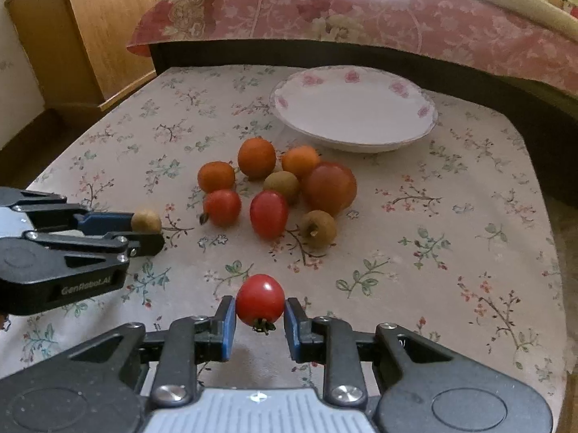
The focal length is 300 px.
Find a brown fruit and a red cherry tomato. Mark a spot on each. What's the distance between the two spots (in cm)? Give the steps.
Brown fruit: pixel (146, 221), depth ≈ 22.5 cm
Red cherry tomato: pixel (260, 300), depth ≈ 13.8 cm
Gap across the image ≈ 9.7 cm
Depth gap = 22.5 - 13.8 = 8.7 cm
Straight-line distance = √(gap across the image² + depth gap²) = √(9.7² + 8.7²) = 13.0 cm
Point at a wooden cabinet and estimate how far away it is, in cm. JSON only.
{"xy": [94, 23], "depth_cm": 60.4}
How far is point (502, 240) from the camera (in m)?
0.19
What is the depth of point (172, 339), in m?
0.08
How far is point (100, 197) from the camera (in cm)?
28.4
